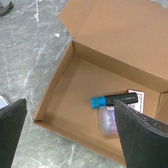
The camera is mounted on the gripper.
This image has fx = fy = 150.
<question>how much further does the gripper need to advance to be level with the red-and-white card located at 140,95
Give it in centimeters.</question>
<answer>12</answer>
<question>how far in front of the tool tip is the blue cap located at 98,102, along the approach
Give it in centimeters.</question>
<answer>10</answer>
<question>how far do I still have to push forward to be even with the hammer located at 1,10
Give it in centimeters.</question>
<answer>32</answer>
